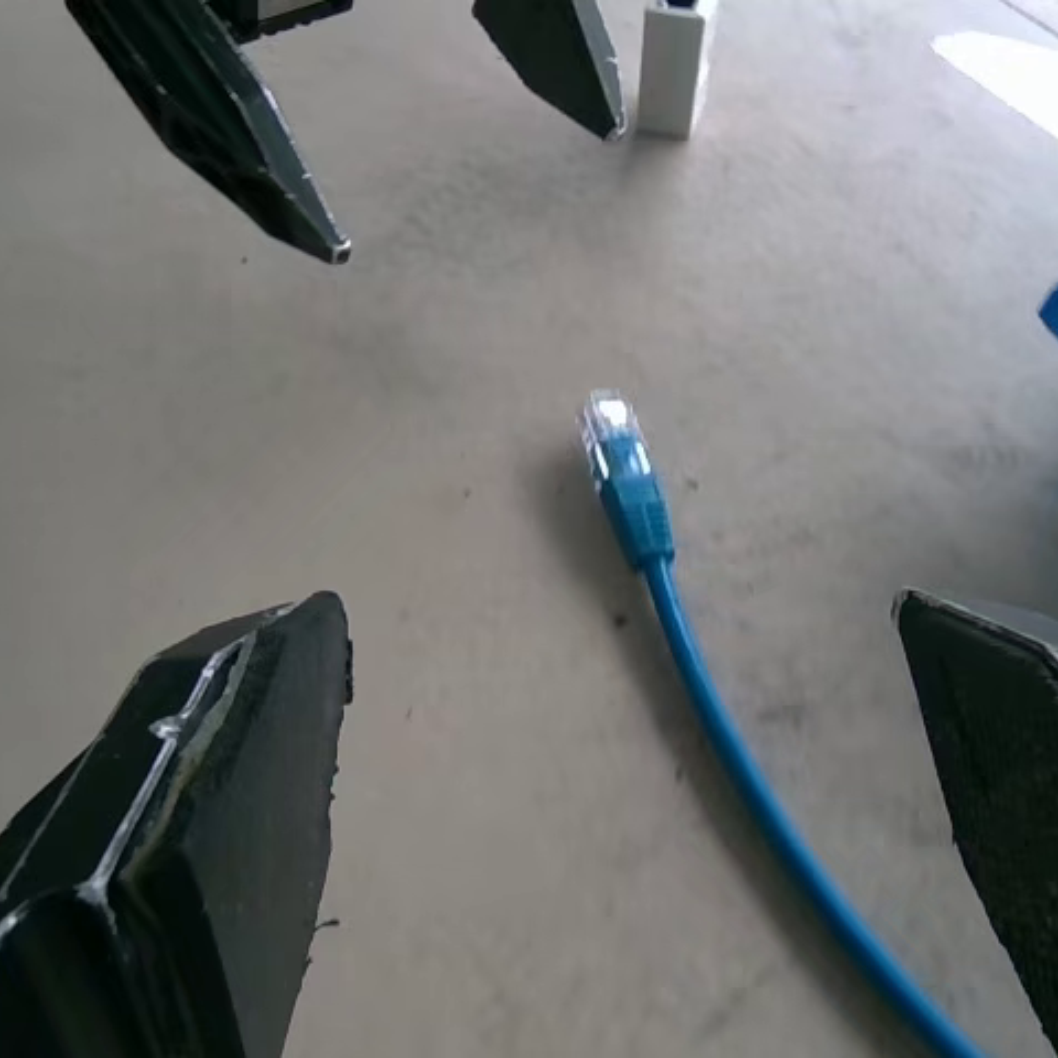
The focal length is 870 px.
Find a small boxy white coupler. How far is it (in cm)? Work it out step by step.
Position in the image: (660, 93)
Edges: (642, 62), (708, 70)
Size in the image = sqrt((708 - 642)^2 + (70 - 62)^2) = 66 px
Physical size ≈ 1.9 cm
Distance = focal length * physical size / size in the image = 870 * 1.9 / 66 = 25.0 cm
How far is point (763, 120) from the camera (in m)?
0.27
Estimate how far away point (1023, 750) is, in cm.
7.6
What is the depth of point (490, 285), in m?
0.23
